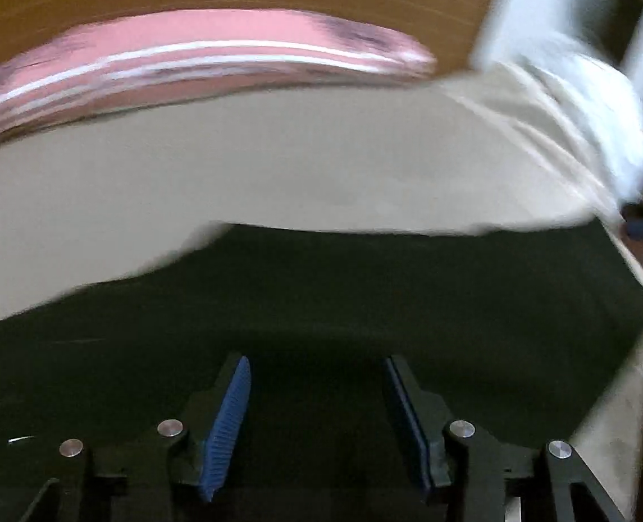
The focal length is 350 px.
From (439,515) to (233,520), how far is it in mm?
103

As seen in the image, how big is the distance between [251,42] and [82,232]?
320mm

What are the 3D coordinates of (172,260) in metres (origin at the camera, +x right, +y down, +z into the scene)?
(-0.096, -0.001, 0.209)

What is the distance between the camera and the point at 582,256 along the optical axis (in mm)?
351

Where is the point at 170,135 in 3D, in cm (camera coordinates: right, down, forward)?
(-15.9, -13.4, 32.4)

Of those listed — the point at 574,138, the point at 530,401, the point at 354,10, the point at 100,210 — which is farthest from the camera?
the point at 574,138

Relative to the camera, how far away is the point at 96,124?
31.7 centimetres

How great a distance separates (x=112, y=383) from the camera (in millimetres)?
148

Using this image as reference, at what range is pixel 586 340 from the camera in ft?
0.829

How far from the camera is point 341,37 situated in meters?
0.468

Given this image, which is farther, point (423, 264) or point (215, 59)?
point (215, 59)

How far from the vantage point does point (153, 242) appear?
228mm

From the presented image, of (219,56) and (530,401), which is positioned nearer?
(530,401)

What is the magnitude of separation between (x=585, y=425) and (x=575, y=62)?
1.217 metres

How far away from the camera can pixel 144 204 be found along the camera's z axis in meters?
0.252

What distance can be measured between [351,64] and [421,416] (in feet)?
1.714

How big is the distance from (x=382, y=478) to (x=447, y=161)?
14.90 inches

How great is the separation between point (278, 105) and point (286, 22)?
150 millimetres

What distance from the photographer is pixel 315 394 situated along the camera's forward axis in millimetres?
173

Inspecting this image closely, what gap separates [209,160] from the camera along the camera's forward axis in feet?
1.006

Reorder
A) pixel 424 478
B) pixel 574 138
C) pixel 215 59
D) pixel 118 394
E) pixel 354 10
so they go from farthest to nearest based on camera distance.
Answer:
pixel 574 138 → pixel 354 10 → pixel 215 59 → pixel 118 394 → pixel 424 478

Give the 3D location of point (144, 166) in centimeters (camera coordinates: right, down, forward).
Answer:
(-16.5, -8.9, 28.3)

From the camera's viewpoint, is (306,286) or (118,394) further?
(306,286)
